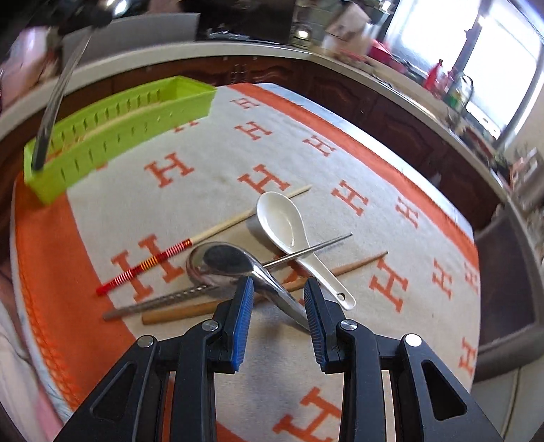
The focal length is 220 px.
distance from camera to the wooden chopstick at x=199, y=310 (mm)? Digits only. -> 135
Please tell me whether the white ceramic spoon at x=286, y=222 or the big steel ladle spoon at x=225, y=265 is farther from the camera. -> white ceramic spoon
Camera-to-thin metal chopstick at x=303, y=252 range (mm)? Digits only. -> 178
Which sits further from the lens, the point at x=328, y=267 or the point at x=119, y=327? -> point at x=328, y=267
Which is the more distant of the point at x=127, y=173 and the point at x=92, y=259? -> point at x=127, y=173
